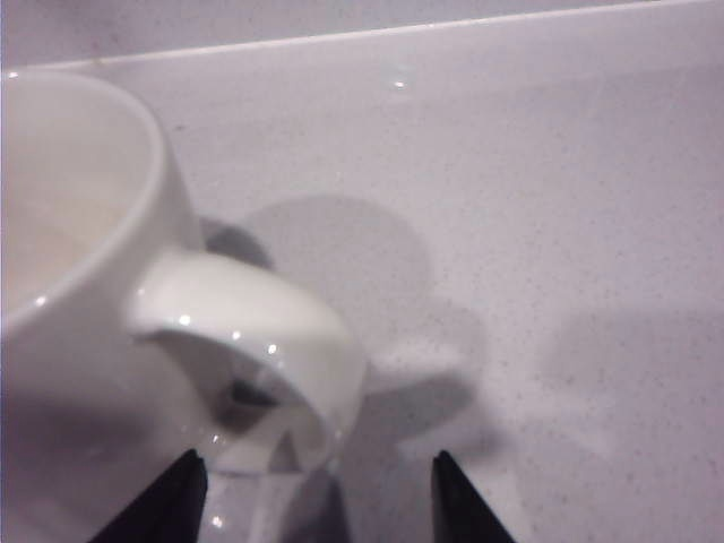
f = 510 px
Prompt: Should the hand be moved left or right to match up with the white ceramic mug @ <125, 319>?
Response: left

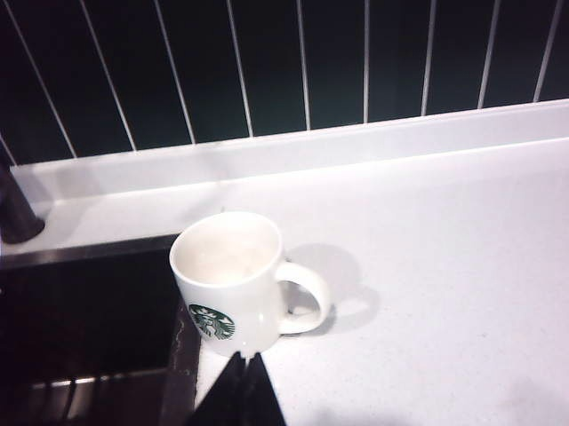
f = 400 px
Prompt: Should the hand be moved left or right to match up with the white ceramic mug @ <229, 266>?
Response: left

